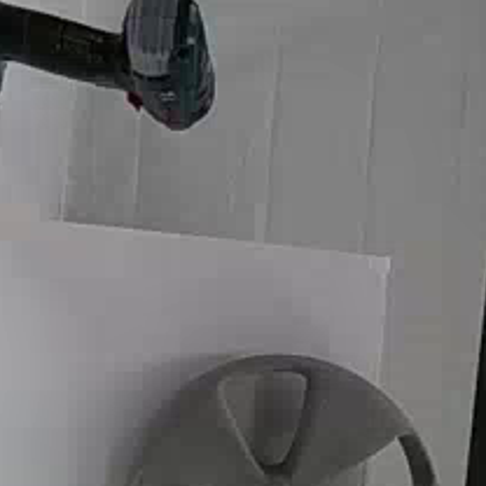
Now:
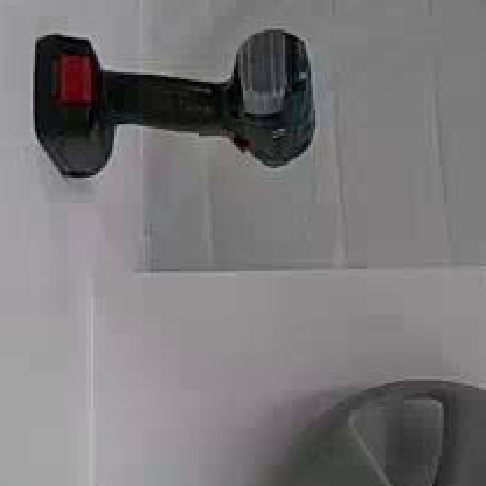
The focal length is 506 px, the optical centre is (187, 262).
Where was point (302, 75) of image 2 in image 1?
[190, 40]
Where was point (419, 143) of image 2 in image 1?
[350, 129]
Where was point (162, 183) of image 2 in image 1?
[92, 130]
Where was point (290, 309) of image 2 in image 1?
[181, 274]
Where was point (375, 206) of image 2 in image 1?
[299, 184]
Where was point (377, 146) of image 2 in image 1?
[310, 125]
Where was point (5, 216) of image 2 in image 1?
out of view
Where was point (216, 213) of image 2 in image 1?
[143, 169]
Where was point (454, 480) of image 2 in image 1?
[305, 448]
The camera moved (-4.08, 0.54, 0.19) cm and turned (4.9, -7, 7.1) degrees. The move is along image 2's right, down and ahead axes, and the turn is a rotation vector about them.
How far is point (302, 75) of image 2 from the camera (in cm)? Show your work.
In image 1: (190, 40)
Lens distortion: small
With the camera's turn undone = (190, 40) rotated by (-4.9, 7, -7.1) degrees = (227, 86)
Disparity in x = 227 - 302 = -75 px
Pixels from centre = 227 - 187 = 40 px
Depth = (focal length * move right - pixels from centre * move ahead) / disparity = (506 * (-4.08) - 40 * 0.19) / (-75) = (-2064.48 - 7.6) / (-75) = -2072.08 / (-75) = 27.6 cm
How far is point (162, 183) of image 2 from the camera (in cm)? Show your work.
In image 1: (92, 130)
Lens distortion: small
With the camera's turn undone = (92, 130) rotated by (-4.9, 7, -7.1) degrees = (143, 186)
Disparity in x = 143 - 162 = -19 px
Pixels from centre = 143 - 187 = -44 px
Depth = (focal length * move right - pixels from centre * move ahead) / disparity = (506 * (-4.08) - (-44) * 0.19) / (-19) = (-2064.48 - (-8.36)) / (-19) = -2056.12 / (-19) = 108.2 cm
